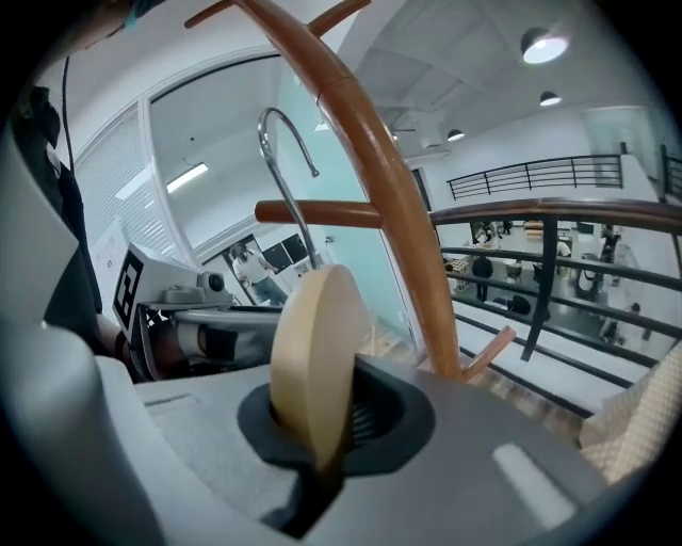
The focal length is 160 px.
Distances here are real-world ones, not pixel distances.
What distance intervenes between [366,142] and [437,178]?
719.4 centimetres

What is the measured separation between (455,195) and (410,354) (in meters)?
7.11

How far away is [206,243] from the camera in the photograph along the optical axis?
295.1cm

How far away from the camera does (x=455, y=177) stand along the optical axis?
5.05 m

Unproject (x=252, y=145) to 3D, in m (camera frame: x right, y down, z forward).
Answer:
(-1.855, -2.637, 2.557)

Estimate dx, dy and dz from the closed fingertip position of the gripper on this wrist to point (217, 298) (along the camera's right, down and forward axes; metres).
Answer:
(-0.114, -0.029, 0.027)

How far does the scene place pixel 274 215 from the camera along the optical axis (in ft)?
0.34

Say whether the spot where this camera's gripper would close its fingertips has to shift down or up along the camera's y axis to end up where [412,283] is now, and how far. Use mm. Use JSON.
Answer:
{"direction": "up", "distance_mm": 46}

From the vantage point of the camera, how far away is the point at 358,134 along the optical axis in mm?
75

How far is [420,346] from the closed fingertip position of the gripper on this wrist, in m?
1.41

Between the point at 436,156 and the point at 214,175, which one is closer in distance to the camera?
the point at 214,175

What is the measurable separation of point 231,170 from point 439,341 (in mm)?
4440

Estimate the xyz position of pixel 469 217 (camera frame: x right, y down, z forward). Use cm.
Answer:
(62.4, -27.4, 64.3)

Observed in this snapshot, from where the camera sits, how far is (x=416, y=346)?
121.8cm

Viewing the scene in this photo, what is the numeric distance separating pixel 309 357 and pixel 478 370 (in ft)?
0.71

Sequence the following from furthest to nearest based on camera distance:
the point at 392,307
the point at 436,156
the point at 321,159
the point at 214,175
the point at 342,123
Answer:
1. the point at 436,156
2. the point at 214,175
3. the point at 392,307
4. the point at 321,159
5. the point at 342,123

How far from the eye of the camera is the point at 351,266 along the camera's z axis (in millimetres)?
1563

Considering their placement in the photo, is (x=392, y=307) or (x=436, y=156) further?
(x=436, y=156)

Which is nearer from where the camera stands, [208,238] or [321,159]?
[321,159]

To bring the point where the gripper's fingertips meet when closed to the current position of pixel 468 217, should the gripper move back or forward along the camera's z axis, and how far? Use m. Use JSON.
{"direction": "forward", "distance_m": 0.542}

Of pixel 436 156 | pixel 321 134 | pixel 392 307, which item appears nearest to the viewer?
pixel 321 134

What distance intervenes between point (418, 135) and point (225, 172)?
4484mm

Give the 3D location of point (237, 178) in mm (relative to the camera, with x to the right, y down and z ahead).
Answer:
(-2360, -2129, 2950)

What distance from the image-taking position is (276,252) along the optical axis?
2.86m

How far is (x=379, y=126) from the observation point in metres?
0.07

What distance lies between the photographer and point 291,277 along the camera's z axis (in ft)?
10.55

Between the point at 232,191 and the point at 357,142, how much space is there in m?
4.19
